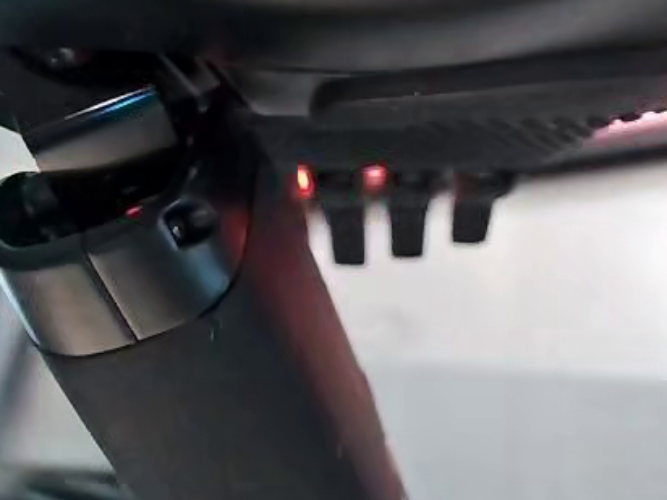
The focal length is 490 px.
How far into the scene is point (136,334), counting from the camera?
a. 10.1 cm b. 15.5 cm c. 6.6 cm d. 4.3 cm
c.

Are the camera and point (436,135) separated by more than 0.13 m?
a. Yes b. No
b.

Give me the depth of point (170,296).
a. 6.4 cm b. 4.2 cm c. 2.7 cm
a.

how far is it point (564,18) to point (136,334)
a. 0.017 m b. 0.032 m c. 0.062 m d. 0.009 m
c.

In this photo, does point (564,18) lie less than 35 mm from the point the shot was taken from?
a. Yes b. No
b.

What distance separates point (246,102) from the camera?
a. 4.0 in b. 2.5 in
b.

